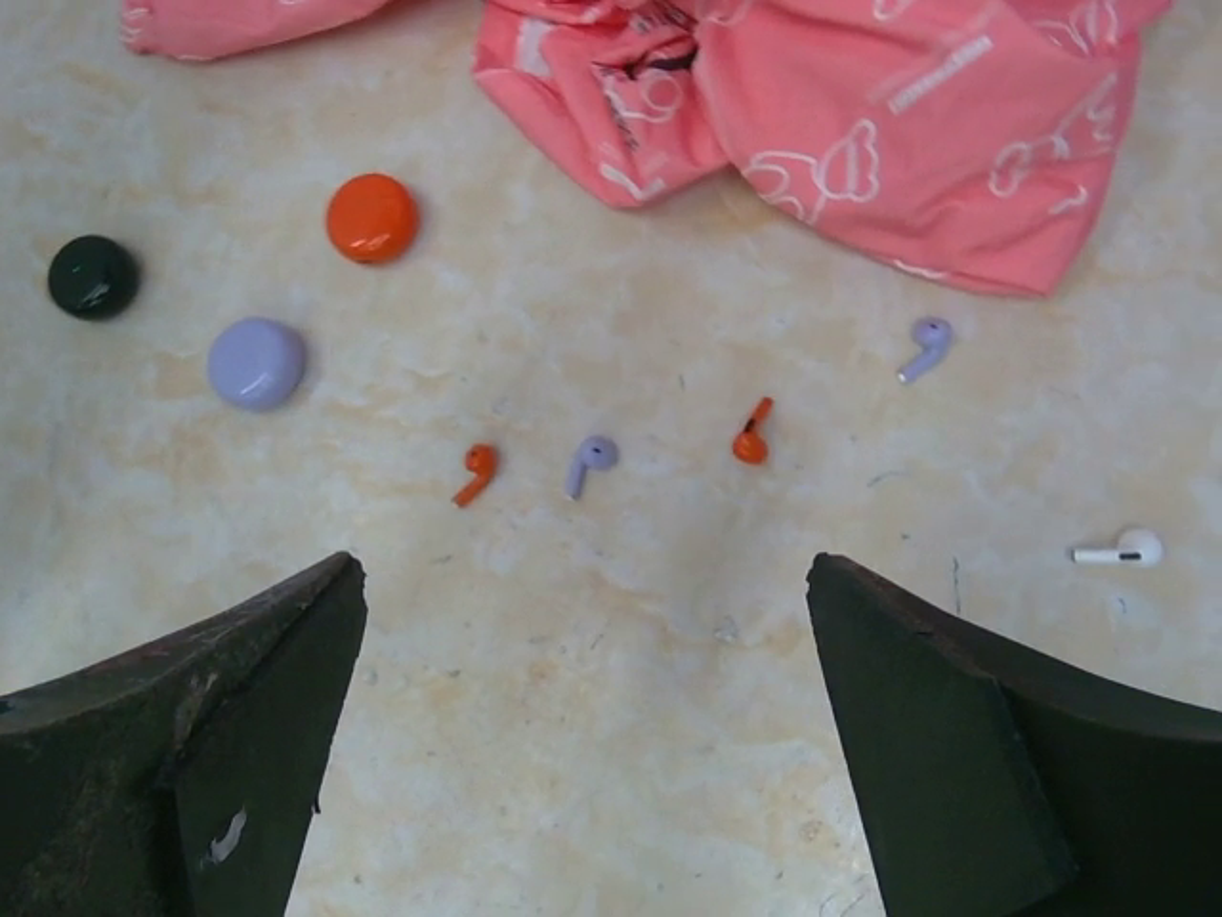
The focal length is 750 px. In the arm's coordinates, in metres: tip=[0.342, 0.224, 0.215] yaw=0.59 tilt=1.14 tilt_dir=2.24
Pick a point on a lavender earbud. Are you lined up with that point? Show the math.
Lavender earbud: at (596, 453)
Spot straight below the gripper: (669, 620)
Offset right in the picture ≈ -0.032 m
Offset up in the picture ≈ 0.076 m
Picture right, in the arm's axes = (cos(yaw), sin(yaw)) = (cos(0.59), sin(0.59)) = (0.831, 0.556)
Picture up, in the arm's axes = (-sin(yaw), cos(yaw)) = (-0.556, 0.831)
Move = offset right × picture right + offset up × picture up = -0.032 × (0.831, 0.556) + 0.076 × (-0.556, 0.831) = (-0.069, 0.045) m
Goal = tip + move = (0.342, 0.224) + (-0.069, 0.045) = (0.273, 0.269) m
Length of the move = √((-0.069)² + 0.045²) = 0.082 m
Lined up (within 0.02 m)? 0.082 ≥ 0.02, so no
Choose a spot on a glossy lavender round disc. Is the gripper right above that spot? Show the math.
Glossy lavender round disc: at (256, 358)
Spot straight below the gripper: (669, 620)
Offset right in the picture ≈ -0.207 m
Offset up in the picture ≈ 0.129 m
Picture right, in the arm's axes = (cos(yaw), sin(yaw)) = (cos(0.59), sin(0.59)) = (0.831, 0.556)
Picture up, in the arm's axes = (-sin(yaw), cos(yaw)) = (-0.556, 0.831)
Move = offset right × picture right + offset up × picture up = -0.207 × (0.831, 0.556) + 0.129 × (-0.556, 0.831) = (-0.244, -0.008) m
Goal = tip + move = (0.342, 0.224) + (-0.244, -0.008) = (0.098, 0.216) m
Length of the move = √((-0.244)² + (-0.008)²) = 0.244 m
Lined up (within 0.02 m)? 0.244 ≥ 0.02, so no
